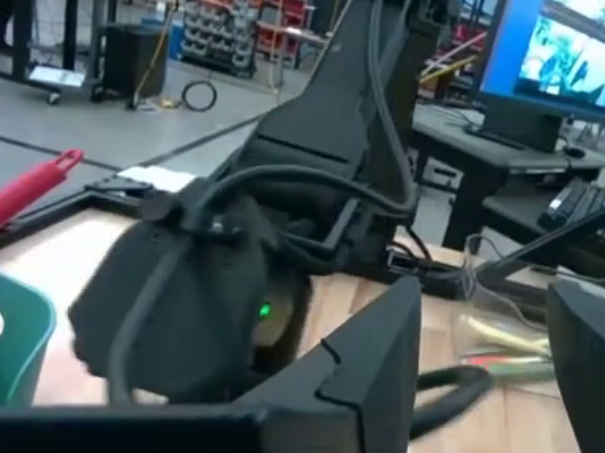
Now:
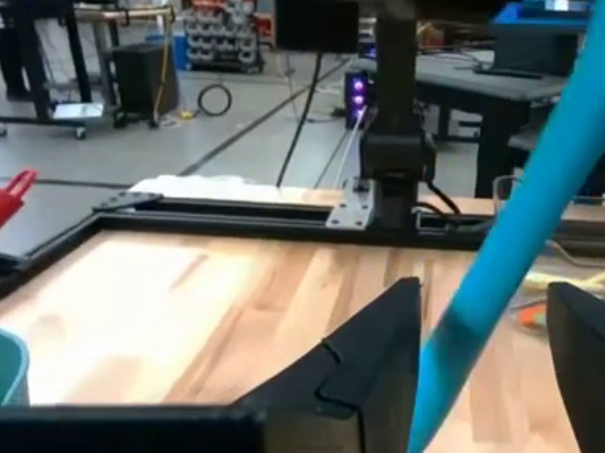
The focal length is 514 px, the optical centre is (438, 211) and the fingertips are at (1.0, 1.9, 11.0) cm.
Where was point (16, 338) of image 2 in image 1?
[48, 299]
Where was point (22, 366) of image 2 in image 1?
[49, 328]
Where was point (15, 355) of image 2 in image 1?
[44, 315]
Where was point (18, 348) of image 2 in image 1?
[48, 308]
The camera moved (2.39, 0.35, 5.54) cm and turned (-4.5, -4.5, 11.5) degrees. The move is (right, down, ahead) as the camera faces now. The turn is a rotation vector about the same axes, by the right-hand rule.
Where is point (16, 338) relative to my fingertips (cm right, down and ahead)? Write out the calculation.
Match in image 1: (48, 299)
Lens distortion: small
Without the rotation = (48, 299) rotated by (4.5, 4.5, -11.5) degrees = (132, 321)
Parallax in x = 132 − 16 = 116 px
Pixels from centre = 132 − 438 = -306 px
Depth = (focal length × move right − pixels from centre × move ahead) / parallax = (514 × 2.39 − (-306) × 5.54) / 116 = (1228.46 − (-1695.24)) / 116 = 2923.7 / 116 = 25.2 cm
Right of the camera ≈ -21.0 cm
Down from the camera ≈ 6.4 cm
Offset = (right, down, depth) − fingertips = (-21.0, 6.4, 25.2) − (1.0, 1.9, 11.0) = (-22.0, 4.5, 14.2) cm
Is that point where the fingertips would close? no
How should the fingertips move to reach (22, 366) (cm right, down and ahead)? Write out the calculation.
Match in image 1: (49, 328)
Lens distortion: small
Without the rotation = (49, 328) rotated by (4.5, 4.5, -11.5) degrees = (140, 347)
Parallax in x = 140 − 22 = 118 px
Pixels from centre = 140 − 438 = -298 px
Depth = (focal length × move right − pixels from centre × move ahead) / parallax = (514 × 2.39 − (-298) × 5.54) / 118 = (1228.46 − (-1650.92)) / 118 = 2879.38 / 118 = 24.4 cm
Right of the camera ≈ -20.1 cm
Down from the camera ≈ 7.5 cm
Offset = (right, down, depth) − fingertips = (-20.1, 7.5, 24.4) − (1.0, 1.9, 11.0) = (-21.1, 5.6, 13.4) cm
Is that point where the fingertips would close? no
